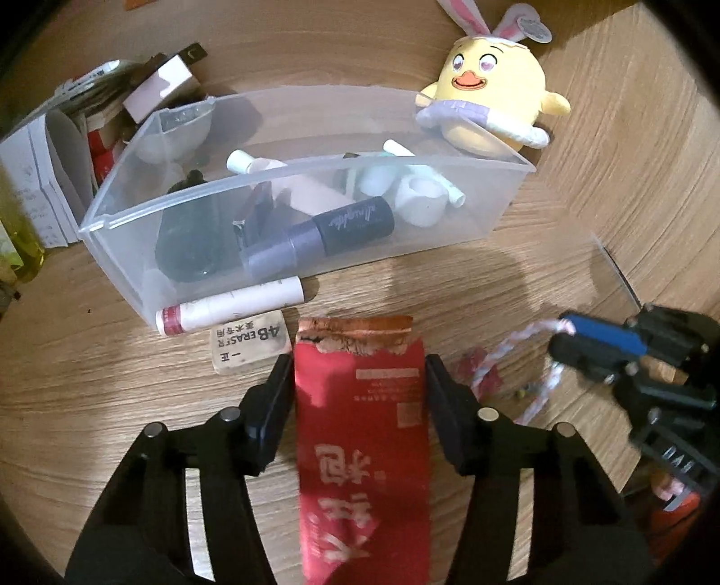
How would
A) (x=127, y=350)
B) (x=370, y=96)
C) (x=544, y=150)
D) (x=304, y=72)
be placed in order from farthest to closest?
1. (x=544, y=150)
2. (x=304, y=72)
3. (x=370, y=96)
4. (x=127, y=350)

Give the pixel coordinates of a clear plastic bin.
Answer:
(296, 221)

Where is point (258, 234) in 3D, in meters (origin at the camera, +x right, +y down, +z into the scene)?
(-0.046, -0.026, 0.118)

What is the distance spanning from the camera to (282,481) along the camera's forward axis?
9.6 centimetres

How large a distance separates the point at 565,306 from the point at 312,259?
0.643 ft

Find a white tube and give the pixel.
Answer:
(234, 306)

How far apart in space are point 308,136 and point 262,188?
0.172 m

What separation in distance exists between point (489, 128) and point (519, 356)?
234 millimetres

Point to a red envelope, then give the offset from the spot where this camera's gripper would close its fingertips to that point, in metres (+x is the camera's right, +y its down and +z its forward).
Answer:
(362, 432), offset (0.001, 0.018, -0.036)

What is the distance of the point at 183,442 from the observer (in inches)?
2.48

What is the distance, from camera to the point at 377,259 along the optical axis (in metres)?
0.175

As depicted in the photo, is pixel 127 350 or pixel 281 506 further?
pixel 127 350

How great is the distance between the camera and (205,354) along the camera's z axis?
12.5 cm

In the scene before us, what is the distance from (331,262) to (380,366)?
0.244ft

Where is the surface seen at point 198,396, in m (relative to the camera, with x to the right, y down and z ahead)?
(-0.079, 0.051, 0.111)

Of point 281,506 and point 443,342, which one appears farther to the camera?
point 443,342

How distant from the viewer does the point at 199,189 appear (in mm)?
85

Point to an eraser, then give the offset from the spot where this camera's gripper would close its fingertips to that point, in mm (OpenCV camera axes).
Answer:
[250, 341], offset (-52, -11, -8)

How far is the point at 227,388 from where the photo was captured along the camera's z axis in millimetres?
117

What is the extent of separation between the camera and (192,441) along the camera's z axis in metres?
0.065

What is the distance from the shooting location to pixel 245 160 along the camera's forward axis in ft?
0.637
